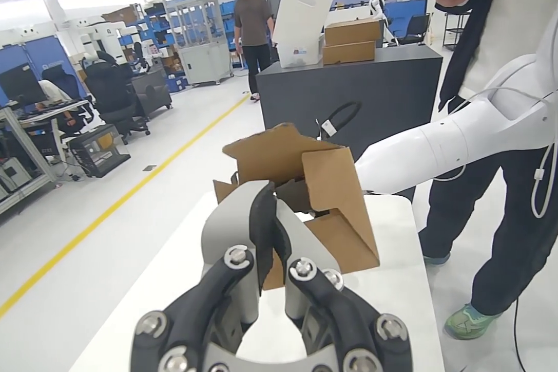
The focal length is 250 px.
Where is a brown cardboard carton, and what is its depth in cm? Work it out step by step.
Pixel: (359, 31)
Opposite edges: (324, 35), (380, 28)
Size in pixels = √((380 − 324)² + (35 − 28)²) = 56 px
Real size ≈ 21.3 cm
Depth = focal length × real size / size in pixels = 250 × 21.3 / 56 = 95.1 cm
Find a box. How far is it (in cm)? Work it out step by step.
Pixel: (348, 219)
Opposite edges: (228, 145), (370, 224)
Size in pixels = √((370 − 228)² + (224 − 145)²) = 162 px
Real size ≈ 10.2 cm
Depth = focal length × real size / size in pixels = 250 × 10.2 / 162 = 15.7 cm
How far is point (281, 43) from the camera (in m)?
1.07
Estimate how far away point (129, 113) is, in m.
3.49
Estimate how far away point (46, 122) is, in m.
2.46
